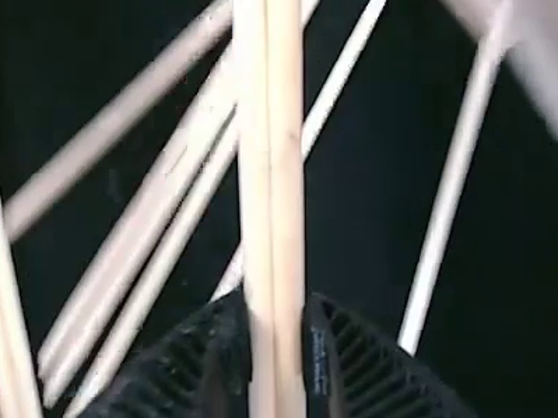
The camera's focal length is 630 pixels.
Operator: depth of pixel x=181, y=81
Robot: About 21.0cm.
Operator: Could you work out the distance between pixel x=181, y=81 and pixel x=339, y=193?
Robot: About 6.3cm.
Operator: Less than 12cm between the lens and pixel x=368, y=228? (Y/N)
Robot: N.
